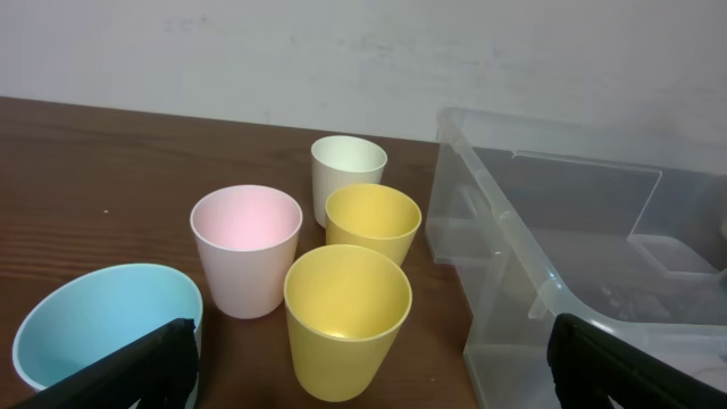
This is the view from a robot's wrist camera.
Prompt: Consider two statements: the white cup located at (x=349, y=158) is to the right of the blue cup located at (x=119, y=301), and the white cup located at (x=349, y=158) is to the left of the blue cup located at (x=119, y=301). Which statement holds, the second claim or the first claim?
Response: the first claim

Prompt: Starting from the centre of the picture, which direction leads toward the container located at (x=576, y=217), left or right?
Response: right

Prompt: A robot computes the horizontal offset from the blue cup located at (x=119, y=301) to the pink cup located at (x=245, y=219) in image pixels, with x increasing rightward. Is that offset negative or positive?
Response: positive

